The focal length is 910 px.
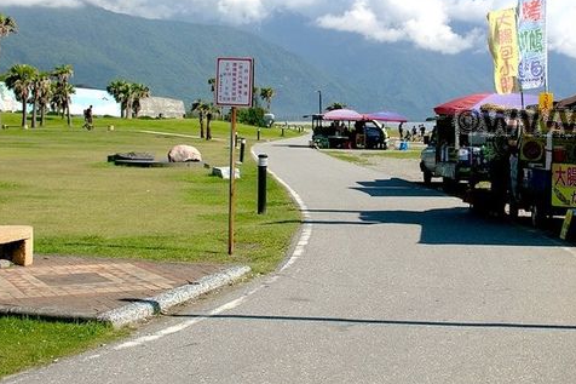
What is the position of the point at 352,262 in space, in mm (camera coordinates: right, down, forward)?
(866, 923, 12204)

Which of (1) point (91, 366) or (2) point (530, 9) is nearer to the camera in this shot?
(1) point (91, 366)

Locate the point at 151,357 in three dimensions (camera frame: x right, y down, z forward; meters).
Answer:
(-1.03, 1.25, 7.19)

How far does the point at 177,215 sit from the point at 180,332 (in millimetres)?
9898

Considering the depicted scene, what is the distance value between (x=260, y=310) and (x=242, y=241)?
505cm

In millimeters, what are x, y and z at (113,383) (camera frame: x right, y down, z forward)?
(-1188, 1298, 6494)

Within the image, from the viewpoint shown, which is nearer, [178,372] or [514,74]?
[178,372]

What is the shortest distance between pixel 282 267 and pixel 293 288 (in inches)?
59.1

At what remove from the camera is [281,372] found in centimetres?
683

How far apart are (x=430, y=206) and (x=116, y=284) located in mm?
11984

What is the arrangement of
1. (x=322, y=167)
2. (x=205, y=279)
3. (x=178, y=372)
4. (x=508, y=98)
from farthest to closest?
(x=322, y=167) → (x=508, y=98) → (x=205, y=279) → (x=178, y=372)

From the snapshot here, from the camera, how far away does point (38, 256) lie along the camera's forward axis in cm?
1190

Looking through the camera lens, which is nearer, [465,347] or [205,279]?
[465,347]

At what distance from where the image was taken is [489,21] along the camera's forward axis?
2134 centimetres

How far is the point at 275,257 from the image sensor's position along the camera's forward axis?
41.0 feet

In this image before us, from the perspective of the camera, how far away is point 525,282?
1080 centimetres

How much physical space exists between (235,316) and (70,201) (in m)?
12.5

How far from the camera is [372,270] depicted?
1155 cm

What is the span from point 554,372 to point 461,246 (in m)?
7.11

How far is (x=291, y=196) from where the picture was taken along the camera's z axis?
22442mm

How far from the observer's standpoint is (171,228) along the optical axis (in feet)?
51.0

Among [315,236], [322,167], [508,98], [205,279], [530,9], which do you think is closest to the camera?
[205,279]

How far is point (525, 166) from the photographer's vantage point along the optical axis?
55.1 ft
